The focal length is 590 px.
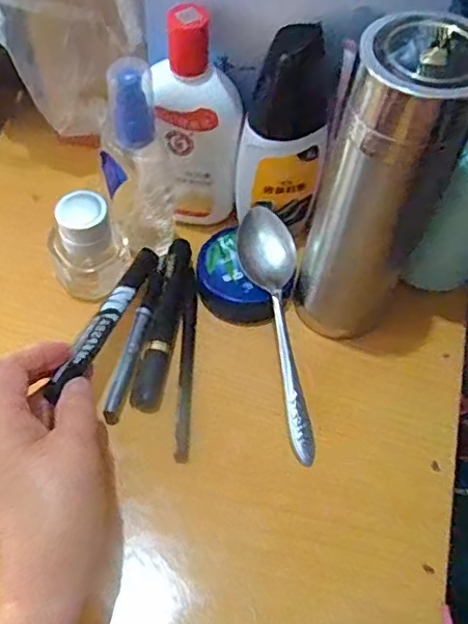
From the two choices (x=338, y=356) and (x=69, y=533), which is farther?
(x=338, y=356)

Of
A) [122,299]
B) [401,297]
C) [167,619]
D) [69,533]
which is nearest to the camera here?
[69,533]

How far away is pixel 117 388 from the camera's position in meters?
0.366

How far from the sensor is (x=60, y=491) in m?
0.263

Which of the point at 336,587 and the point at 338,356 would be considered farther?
the point at 338,356

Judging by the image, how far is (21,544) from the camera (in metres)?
0.249

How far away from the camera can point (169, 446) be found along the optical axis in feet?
1.166

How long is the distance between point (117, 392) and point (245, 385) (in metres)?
0.085

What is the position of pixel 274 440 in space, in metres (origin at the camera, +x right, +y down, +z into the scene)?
(0.024, 0.082, 0.367)

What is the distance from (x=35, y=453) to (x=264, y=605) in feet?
0.509

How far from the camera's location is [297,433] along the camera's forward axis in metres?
0.366

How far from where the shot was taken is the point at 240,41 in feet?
1.217

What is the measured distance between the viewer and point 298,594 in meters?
0.320

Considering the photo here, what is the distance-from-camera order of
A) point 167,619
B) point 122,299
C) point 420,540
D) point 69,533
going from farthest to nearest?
point 122,299
point 420,540
point 167,619
point 69,533

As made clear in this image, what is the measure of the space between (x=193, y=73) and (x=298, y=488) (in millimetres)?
255

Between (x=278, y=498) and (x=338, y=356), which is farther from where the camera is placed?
(x=338, y=356)

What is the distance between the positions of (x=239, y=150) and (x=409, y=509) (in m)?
0.248

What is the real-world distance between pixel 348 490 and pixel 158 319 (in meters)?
0.163

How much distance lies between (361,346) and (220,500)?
5.76 inches

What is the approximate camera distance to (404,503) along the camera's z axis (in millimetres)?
351

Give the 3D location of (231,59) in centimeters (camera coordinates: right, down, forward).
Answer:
(-0.3, -15.2, 37.8)

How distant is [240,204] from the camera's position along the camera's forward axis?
42.9 cm

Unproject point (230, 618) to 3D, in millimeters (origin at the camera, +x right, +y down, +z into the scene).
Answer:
(-2, 168, 309)
